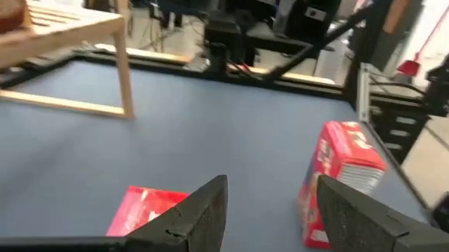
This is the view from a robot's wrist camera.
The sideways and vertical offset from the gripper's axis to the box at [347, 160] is 7.2cm right and 3.2cm down.
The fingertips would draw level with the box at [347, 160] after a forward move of 10.0cm.
